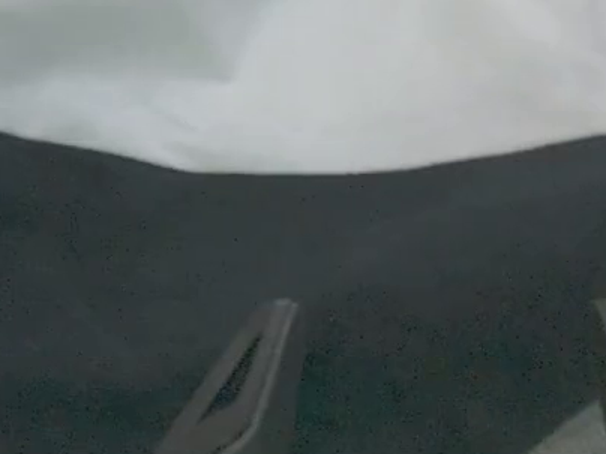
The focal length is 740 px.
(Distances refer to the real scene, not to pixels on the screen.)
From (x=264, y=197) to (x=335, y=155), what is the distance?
0.017 meters

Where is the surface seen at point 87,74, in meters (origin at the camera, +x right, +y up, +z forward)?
(-0.044, 0.032, 0.164)

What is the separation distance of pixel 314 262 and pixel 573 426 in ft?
0.185

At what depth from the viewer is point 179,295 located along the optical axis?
0.143 meters

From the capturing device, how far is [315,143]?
0.155 metres

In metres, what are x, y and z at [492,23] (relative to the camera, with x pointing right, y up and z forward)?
(0.041, 0.045, 0.159)

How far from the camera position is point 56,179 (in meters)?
0.157

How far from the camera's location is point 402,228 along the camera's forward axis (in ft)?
0.458

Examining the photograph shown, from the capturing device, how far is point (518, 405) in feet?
0.393

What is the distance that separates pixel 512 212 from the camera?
0.133 m

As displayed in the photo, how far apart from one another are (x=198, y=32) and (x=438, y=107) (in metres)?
0.055

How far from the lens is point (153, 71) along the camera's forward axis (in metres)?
0.166

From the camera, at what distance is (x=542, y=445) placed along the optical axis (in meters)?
0.119

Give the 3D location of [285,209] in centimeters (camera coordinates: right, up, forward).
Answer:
(-0.3, 0.4, 14.8)

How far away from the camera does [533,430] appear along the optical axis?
4.70 inches
